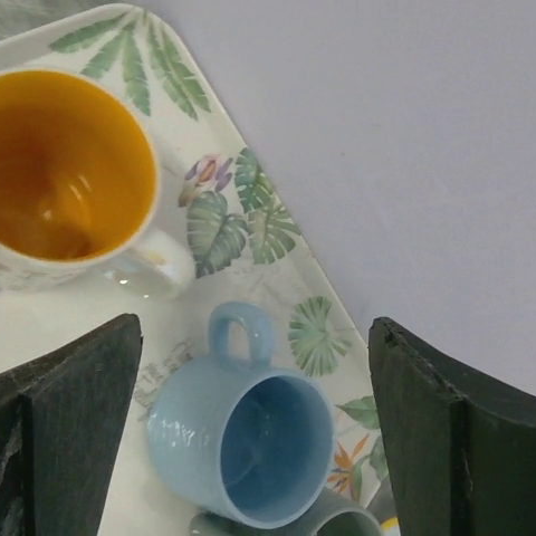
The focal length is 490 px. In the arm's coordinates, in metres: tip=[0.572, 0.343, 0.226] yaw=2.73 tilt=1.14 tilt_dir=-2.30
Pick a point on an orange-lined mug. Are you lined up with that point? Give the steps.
Orange-lined mug: pixel (46, 155)
Spot straight below the gripper: (88, 339)
Gap right in the image ≈ -0.039 m
Gap up in the image ≈ 0.107 m
Image right, in the arm's axes = (cos(yaw), sin(yaw)) = (cos(2.73), sin(2.73)) = (-0.916, 0.400)
Image up, in the arm's axes = (-sin(yaw), cos(yaw)) = (-0.400, -0.916)
Move = gap right × image right + gap up × image up = -0.039 × (-0.916, 0.400) + 0.107 × (-0.400, -0.916) = (-0.007, -0.114) m
New position = tip + move = (0.572, 0.343) + (-0.007, -0.114) = (0.565, 0.229) m
Distance to move = √((-0.007)² + (-0.114)²) = 0.114 m
Lined up (within 0.02 m)? 0.114 ≥ 0.02, so no
